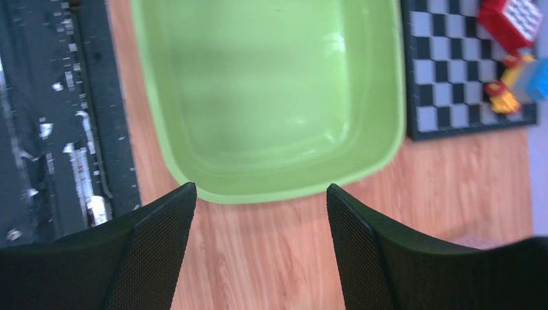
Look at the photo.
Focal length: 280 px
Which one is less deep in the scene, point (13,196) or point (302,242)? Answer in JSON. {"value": "point (13,196)"}
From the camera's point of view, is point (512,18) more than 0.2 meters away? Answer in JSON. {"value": true}
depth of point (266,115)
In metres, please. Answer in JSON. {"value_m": 0.354}
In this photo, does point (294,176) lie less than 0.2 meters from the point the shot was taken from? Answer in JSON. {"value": false}
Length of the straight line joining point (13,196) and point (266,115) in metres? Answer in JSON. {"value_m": 0.271}
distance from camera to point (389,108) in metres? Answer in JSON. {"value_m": 0.345}
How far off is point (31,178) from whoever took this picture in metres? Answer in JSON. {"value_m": 0.268}
